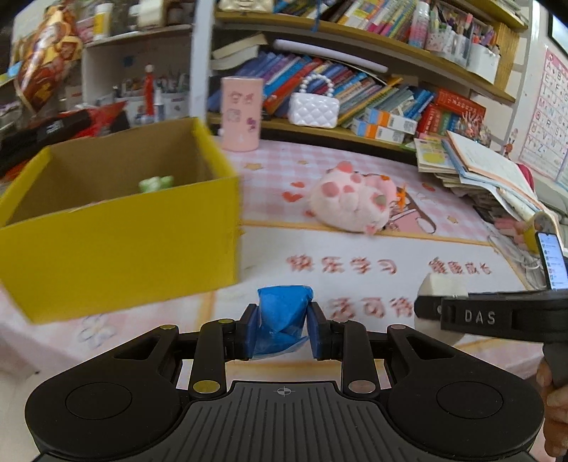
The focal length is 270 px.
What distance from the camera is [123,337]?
0.20 metres

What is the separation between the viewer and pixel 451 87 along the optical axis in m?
0.71

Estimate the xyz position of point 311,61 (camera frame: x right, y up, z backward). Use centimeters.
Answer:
(7.0, 49.5, -59.1)

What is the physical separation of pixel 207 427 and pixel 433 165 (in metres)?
0.63

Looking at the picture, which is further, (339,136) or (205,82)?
(339,136)

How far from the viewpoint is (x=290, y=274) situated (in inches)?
11.45

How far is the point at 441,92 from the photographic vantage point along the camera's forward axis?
63.1 cm

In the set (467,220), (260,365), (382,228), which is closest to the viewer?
(260,365)

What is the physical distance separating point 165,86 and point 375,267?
833mm

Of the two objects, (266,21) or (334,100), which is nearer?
(266,21)

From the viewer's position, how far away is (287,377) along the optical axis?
0.654 feet

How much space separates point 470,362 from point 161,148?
40.1cm

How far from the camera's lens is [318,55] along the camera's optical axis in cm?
57.0

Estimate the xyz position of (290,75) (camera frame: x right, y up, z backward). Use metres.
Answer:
(0.013, 0.455, -0.612)

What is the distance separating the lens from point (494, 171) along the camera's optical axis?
47.0cm

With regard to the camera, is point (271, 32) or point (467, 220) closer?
point (467, 220)

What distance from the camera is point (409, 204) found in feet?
1.54

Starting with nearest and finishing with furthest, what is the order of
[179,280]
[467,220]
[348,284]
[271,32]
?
[179,280] → [348,284] → [467,220] → [271,32]

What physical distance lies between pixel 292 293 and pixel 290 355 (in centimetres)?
9.9

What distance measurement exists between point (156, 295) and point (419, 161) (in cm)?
58.0

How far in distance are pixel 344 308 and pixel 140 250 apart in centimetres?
20.1

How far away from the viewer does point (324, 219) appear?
0.36m

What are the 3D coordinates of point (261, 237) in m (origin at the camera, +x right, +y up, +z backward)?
(-0.031, 0.009, -0.335)
